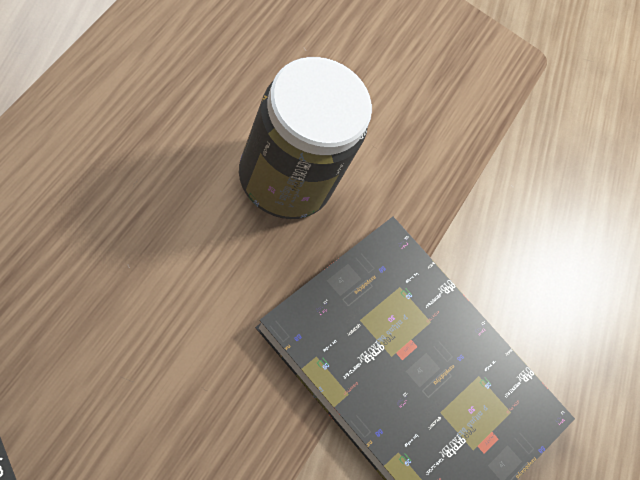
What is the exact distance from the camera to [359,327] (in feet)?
2.161

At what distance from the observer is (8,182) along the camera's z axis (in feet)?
2.148

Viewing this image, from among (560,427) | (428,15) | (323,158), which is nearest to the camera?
(323,158)

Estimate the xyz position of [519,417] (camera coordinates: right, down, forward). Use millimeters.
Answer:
(144, 128, 662)

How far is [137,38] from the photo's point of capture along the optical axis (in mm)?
729

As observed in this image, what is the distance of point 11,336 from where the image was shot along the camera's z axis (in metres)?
0.612

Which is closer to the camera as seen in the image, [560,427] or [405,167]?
[560,427]

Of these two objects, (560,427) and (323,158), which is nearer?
(323,158)

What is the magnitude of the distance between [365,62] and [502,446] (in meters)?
0.335

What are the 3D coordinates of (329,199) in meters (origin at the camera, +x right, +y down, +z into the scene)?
(0.007, -0.032, 0.715)

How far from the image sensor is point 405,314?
0.672 m

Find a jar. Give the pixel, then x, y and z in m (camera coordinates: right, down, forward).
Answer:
(304,137), at (-0.010, -0.067, 0.595)

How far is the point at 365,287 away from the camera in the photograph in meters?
0.673

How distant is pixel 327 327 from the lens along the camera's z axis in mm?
652

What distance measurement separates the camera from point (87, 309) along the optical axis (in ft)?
2.075

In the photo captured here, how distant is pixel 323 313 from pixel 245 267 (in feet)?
0.224

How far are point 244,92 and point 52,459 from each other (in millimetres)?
317

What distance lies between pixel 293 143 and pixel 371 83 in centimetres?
18.9
